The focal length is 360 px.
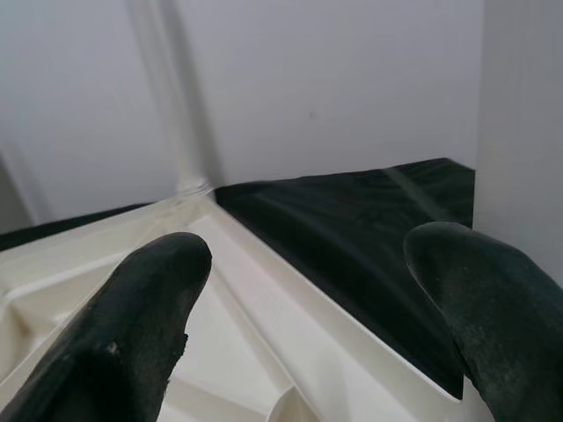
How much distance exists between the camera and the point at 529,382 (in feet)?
0.200

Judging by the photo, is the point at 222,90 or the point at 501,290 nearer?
the point at 501,290

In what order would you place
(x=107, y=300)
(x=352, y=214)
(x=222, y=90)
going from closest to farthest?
1. (x=107, y=300)
2. (x=352, y=214)
3. (x=222, y=90)

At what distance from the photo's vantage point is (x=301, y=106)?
566mm

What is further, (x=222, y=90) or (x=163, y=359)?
(x=222, y=90)

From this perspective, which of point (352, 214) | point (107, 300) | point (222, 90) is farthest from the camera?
point (222, 90)

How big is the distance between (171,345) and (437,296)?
6.4 cm

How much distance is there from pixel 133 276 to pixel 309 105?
1.740 ft

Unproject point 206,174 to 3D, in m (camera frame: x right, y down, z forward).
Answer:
(-0.124, -0.055, 0.599)

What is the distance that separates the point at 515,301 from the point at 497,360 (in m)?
0.012

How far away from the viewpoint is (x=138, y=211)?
435 mm

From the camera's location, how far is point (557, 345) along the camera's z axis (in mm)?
57

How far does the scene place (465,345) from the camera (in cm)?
7.7

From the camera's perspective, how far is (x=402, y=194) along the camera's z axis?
424 millimetres

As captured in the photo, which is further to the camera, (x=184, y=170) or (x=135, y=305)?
(x=184, y=170)

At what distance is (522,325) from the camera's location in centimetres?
6.3

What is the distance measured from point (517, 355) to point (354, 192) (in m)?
0.406

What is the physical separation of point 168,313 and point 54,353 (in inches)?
0.83

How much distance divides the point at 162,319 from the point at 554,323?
0.230 feet

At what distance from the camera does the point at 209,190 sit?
546 millimetres

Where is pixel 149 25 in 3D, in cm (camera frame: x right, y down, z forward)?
(-18.5, -25.9, 50.5)

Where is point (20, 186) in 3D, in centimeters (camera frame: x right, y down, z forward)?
(-44.8, -3.6, 61.3)

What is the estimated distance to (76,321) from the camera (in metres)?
0.062
